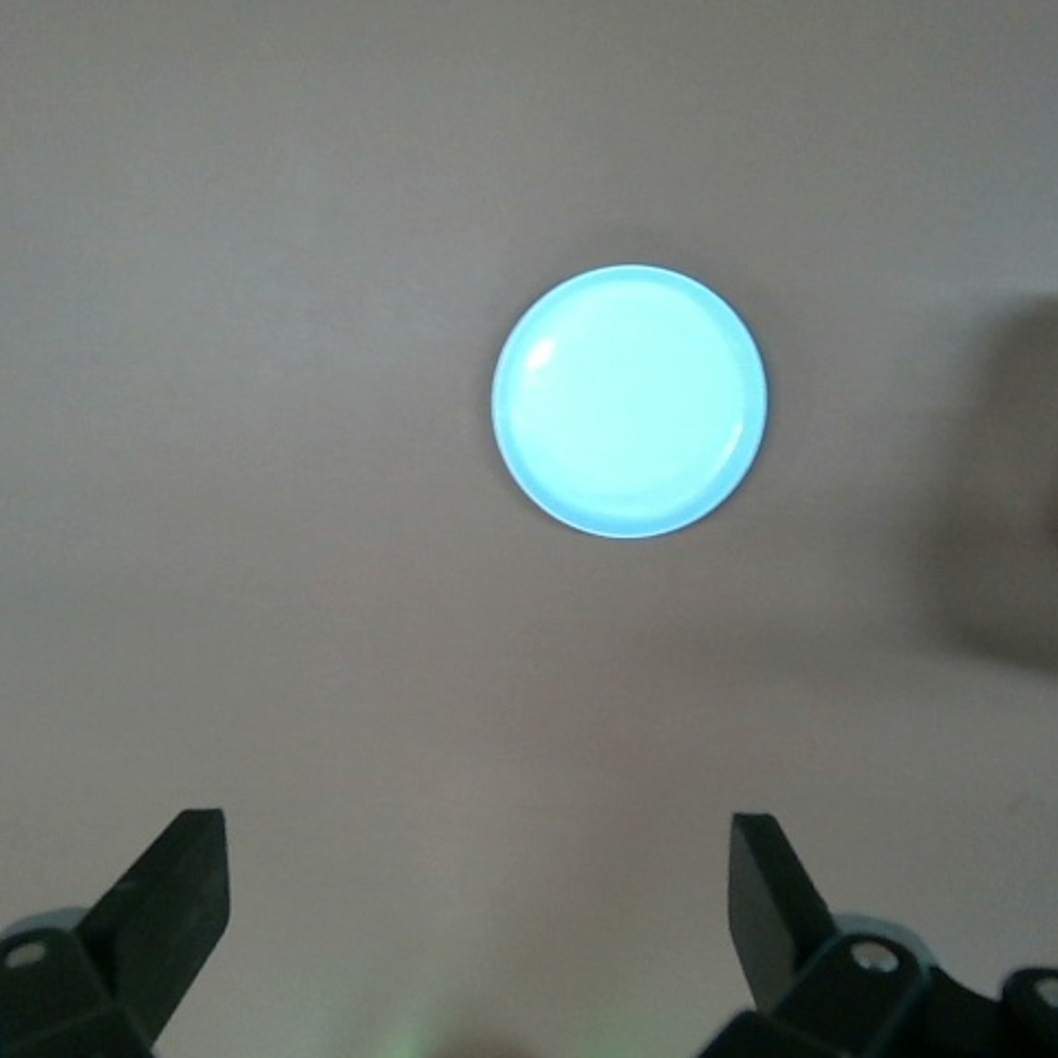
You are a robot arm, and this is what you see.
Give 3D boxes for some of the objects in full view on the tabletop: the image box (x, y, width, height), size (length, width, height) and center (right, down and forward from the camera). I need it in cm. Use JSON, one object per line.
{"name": "light blue round lid", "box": [492, 264, 275, 274], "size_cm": [18.3, 18.1, 1.6], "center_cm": [6.9, -8.7, 59.9]}

